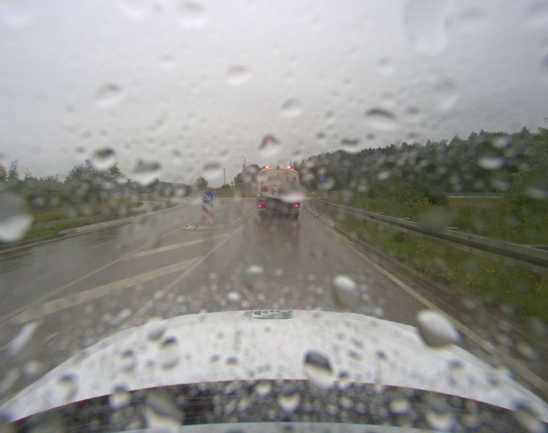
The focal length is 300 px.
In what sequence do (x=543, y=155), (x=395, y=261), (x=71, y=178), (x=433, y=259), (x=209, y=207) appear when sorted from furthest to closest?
(x=71, y=178)
(x=209, y=207)
(x=543, y=155)
(x=395, y=261)
(x=433, y=259)

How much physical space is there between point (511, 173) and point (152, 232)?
13.6m

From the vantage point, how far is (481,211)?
1572 cm

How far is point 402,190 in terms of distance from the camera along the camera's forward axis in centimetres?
3418

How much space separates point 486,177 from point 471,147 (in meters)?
7.18

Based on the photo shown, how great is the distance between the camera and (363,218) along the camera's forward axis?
10.8 m

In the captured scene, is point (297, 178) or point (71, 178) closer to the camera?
point (297, 178)

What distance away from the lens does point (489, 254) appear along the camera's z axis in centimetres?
439

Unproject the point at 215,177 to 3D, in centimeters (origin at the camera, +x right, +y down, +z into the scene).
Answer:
(-272, -179, 1379)

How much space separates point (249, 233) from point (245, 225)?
2863mm

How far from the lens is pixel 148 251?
8.45 m

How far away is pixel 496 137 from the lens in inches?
2554

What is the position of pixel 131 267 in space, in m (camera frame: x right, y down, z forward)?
(-3.07, 1.07, 6.50)

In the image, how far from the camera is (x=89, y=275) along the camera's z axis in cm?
584

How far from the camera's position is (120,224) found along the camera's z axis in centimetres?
1751

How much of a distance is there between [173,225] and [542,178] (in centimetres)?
1293

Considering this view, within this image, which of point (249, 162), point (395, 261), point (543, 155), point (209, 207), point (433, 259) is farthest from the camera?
point (249, 162)

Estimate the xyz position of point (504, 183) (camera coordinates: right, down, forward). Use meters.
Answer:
(7.28, -1.05, 9.82)

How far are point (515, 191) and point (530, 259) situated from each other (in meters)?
4.07

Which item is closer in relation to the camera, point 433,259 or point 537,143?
point 433,259

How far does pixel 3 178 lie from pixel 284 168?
56.8 ft

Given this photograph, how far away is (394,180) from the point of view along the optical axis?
42.4 m

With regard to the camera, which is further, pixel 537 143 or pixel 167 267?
pixel 537 143
